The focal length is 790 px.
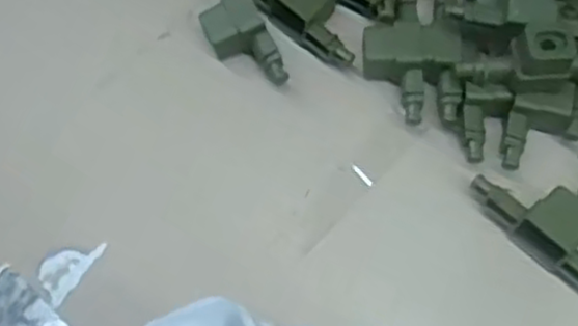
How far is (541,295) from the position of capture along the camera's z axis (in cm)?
31.8

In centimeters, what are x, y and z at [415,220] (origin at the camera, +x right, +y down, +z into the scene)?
(5.3, 2.4, 32.8)

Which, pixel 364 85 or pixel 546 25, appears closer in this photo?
pixel 546 25

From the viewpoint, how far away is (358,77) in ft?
1.151

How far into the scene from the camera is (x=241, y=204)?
33.4 centimetres

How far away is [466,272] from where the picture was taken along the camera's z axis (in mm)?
322

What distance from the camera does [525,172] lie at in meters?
0.333

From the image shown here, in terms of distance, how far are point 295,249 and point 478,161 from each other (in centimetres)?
8.5

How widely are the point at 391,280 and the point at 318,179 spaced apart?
5.2 centimetres

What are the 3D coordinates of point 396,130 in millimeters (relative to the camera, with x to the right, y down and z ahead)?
(47, -14, 341)

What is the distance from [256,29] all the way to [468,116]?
0.098m

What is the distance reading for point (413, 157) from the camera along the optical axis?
1.104 ft

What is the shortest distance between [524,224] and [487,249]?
0.068 feet

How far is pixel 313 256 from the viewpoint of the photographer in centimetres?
32.1

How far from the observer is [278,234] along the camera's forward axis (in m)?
0.326

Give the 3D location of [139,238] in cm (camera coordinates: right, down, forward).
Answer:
(-6.3, 3.2, 33.3)

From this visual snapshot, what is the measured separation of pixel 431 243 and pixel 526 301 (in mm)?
44

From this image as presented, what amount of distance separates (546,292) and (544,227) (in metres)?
0.029

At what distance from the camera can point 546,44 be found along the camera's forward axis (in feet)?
1.034

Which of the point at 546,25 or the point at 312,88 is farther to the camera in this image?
the point at 312,88
